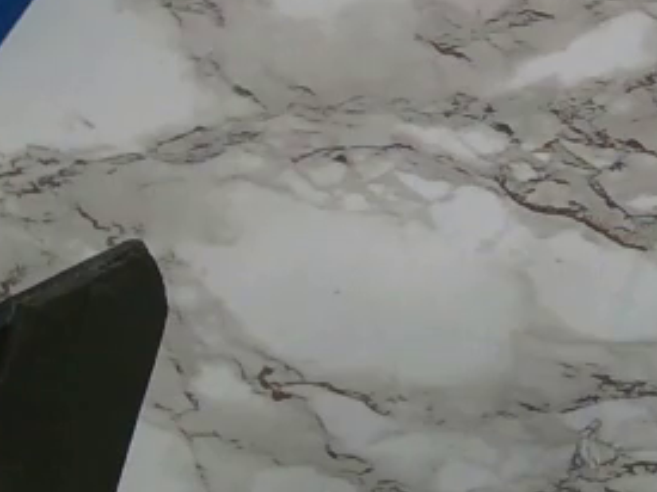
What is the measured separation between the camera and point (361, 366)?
0.21m

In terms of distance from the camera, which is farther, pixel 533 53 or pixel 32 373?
pixel 533 53

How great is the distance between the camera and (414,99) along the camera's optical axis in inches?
9.18

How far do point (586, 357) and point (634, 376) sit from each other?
0.42 inches

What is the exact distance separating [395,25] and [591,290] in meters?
0.09

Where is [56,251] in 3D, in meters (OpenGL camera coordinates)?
(-0.065, -0.001, -0.241)

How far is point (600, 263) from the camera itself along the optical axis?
20.2 centimetres

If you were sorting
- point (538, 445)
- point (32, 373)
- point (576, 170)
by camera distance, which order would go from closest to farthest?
1. point (32, 373)
2. point (538, 445)
3. point (576, 170)

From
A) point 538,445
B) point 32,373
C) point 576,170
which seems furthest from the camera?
point 576,170

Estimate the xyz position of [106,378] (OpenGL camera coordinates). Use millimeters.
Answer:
(-29, -17, -133)

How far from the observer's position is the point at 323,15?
0.25 meters

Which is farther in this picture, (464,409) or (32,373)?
(464,409)

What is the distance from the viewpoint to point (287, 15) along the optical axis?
0.838 feet

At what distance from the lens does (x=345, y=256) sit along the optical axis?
220mm

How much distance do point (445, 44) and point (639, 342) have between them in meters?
0.09

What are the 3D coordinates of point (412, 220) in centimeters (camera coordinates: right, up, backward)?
(2.0, 0.6, -21.9)

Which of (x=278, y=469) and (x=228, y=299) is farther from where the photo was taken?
(x=228, y=299)

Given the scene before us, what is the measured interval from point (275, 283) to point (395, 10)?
0.08 metres

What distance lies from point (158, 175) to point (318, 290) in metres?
0.06

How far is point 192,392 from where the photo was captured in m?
0.21

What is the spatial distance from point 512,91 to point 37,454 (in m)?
0.15

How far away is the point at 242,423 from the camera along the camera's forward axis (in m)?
0.21

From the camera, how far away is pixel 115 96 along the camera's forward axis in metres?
0.26
